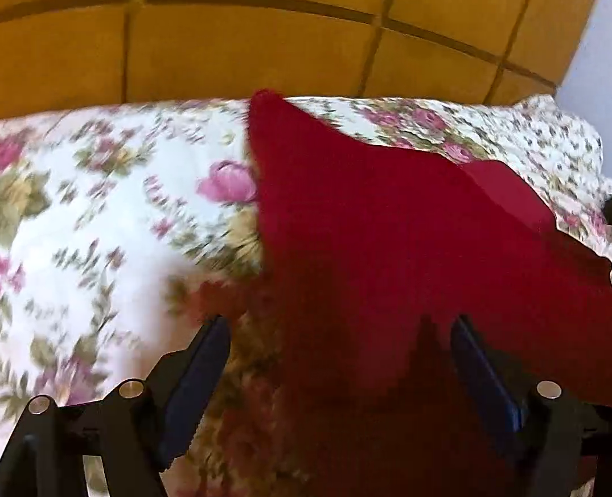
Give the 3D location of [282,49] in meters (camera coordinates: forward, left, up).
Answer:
(0.458, 0.041, 0.292)

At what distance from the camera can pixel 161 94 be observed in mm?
429

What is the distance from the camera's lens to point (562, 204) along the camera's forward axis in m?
0.441

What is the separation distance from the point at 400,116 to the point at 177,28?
34.9 cm

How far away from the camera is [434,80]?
61.4 centimetres

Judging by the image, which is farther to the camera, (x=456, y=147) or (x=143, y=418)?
(x=456, y=147)

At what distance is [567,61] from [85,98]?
1.202 metres

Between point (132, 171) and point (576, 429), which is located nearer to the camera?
point (576, 429)

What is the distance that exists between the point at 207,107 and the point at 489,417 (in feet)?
1.292

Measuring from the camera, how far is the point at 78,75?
1.150 feet

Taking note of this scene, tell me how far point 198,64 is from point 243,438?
45.5 cm

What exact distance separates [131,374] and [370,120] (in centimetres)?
41.6

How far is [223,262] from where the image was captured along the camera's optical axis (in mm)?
221

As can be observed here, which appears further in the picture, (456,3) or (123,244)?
(456,3)

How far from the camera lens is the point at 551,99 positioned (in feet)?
2.508

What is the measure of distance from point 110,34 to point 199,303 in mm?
382

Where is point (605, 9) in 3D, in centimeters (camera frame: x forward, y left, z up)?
(56.5, -88.0, 71.3)

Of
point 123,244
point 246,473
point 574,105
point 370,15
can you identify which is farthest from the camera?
point 574,105

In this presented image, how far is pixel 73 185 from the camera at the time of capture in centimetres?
23.9

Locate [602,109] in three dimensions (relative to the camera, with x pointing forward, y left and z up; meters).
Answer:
(0.701, -0.872, 0.406)

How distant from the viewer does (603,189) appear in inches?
22.95

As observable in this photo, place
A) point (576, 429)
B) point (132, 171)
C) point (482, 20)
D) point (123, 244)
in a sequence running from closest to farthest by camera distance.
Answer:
point (576, 429)
point (123, 244)
point (132, 171)
point (482, 20)

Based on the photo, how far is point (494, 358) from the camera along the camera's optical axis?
0.085 m
